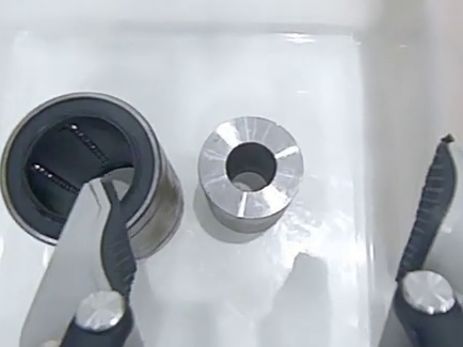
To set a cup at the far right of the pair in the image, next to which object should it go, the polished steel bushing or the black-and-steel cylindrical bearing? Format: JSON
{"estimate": "the polished steel bushing"}
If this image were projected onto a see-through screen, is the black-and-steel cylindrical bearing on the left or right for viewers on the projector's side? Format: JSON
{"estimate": "left"}
